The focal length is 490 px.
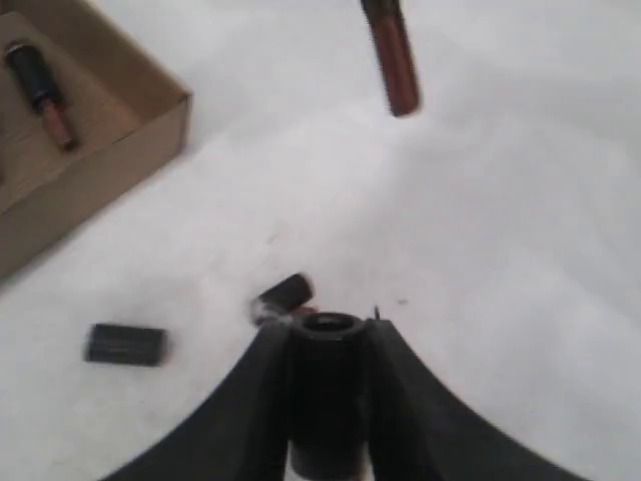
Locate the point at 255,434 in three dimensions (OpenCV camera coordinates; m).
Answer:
(-0.009, 0.031, 0.072)

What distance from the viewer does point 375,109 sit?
500 mm

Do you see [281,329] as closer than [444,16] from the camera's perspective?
Yes

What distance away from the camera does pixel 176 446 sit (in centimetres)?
6.9

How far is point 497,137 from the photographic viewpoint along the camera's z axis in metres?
0.530

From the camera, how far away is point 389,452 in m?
0.087

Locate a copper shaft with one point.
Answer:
[394,59]

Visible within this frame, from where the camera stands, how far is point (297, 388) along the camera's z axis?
10.6 cm

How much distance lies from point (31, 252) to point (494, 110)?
1.547ft

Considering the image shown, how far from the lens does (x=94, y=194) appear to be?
1.029ft

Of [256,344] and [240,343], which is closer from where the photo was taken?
[256,344]

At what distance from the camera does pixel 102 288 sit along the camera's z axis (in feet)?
0.961

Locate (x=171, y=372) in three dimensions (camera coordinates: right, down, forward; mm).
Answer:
(-82, 84, 274)

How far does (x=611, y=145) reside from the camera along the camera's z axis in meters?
0.586

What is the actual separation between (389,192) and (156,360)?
0.243 m

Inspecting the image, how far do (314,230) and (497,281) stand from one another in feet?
0.517

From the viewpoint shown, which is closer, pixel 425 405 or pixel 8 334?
pixel 425 405

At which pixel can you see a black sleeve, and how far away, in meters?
(327, 385), 0.103 meters

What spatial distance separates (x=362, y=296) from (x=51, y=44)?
0.324 meters
